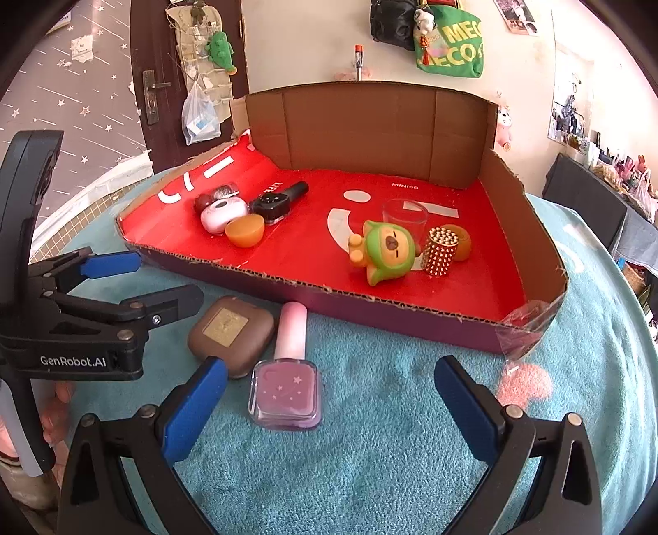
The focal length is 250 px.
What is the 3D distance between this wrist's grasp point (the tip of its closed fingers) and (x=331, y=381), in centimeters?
1.8

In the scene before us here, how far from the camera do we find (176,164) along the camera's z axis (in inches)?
35.31

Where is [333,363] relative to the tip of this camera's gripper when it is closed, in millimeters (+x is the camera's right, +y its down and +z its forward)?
(1, 9, 14)

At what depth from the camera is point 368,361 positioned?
0.469 feet

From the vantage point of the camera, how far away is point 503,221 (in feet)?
0.601

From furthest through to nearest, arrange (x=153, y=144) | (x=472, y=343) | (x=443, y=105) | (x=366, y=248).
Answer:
(x=153, y=144), (x=443, y=105), (x=366, y=248), (x=472, y=343)

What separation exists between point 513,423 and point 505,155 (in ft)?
4.844

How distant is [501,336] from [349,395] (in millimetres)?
88

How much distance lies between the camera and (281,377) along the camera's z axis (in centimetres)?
11.8

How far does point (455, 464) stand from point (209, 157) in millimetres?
401

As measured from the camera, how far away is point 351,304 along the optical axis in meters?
0.132

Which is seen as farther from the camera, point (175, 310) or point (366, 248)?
point (366, 248)

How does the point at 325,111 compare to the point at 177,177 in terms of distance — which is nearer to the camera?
the point at 177,177

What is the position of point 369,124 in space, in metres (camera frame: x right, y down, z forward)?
(0.054, -0.216, 0.285)

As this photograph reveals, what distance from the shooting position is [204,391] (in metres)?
0.081

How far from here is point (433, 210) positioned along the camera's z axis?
0.263 metres

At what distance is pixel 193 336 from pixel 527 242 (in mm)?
228

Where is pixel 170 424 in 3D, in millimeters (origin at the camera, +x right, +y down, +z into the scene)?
(-49, 42, 58)

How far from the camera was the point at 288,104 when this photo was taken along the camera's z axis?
29.5cm

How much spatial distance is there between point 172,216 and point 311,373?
0.248 m

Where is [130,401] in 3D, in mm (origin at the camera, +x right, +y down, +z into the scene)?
(-135, 79, 118)

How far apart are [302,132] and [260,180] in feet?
0.317

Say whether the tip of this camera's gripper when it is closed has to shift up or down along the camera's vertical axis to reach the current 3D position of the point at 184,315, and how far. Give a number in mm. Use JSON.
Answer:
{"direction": "up", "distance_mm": 20}

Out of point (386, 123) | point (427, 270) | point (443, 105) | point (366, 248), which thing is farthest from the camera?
point (386, 123)

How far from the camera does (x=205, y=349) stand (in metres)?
0.132

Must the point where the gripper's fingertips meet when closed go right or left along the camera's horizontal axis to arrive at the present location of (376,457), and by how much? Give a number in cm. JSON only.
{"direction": "right", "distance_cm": 2.2}

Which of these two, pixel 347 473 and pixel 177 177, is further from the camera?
pixel 177 177
